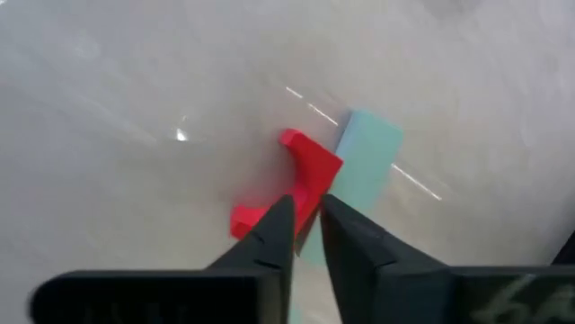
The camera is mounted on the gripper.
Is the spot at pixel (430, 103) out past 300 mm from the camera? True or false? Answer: false
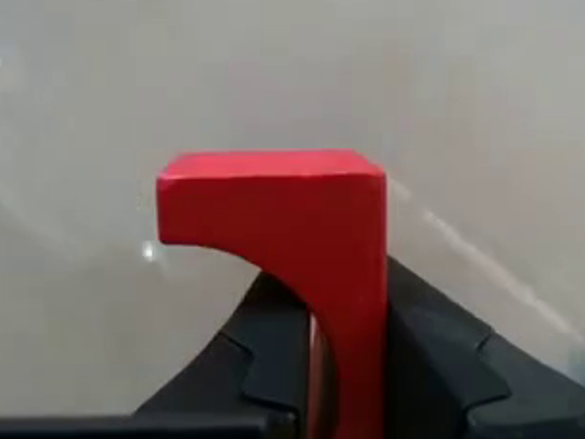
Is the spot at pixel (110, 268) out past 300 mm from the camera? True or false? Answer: false
